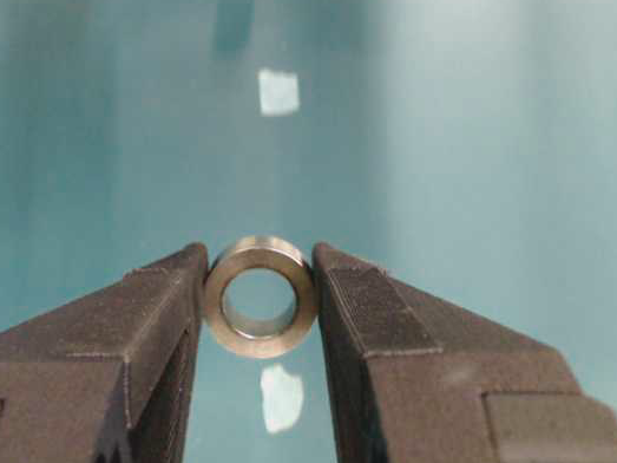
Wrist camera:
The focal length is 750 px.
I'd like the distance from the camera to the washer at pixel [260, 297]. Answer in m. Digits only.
0.227
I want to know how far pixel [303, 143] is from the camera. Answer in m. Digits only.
0.230
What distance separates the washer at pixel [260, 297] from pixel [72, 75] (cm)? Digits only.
8.9
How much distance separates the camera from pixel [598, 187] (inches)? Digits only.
9.1
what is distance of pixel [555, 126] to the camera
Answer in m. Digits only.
0.233
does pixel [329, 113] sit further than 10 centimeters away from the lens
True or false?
true
